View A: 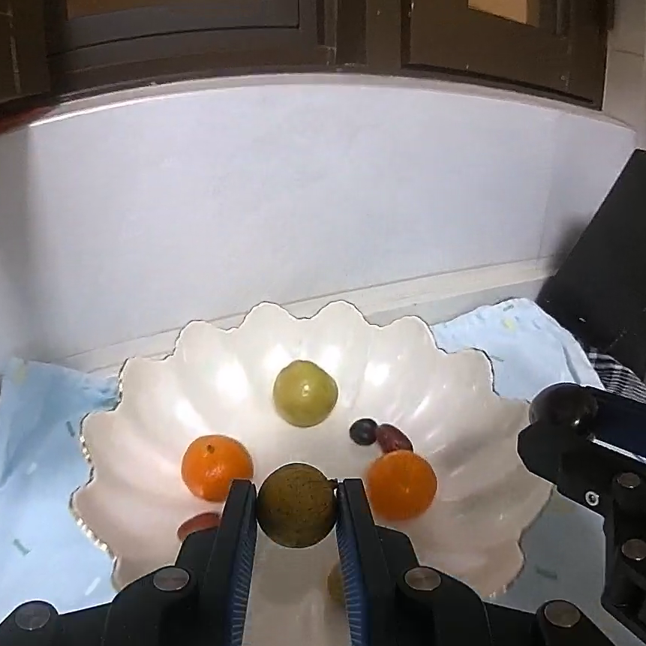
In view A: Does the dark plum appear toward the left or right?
Right

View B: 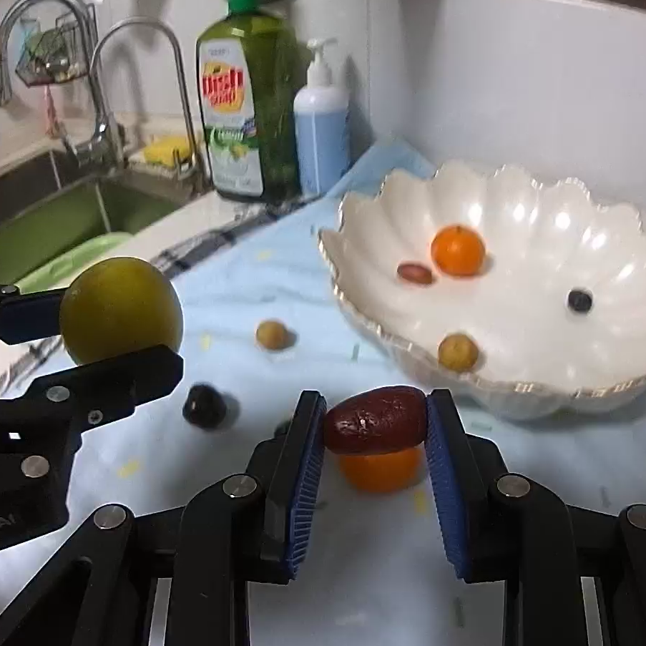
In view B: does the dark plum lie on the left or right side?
Left

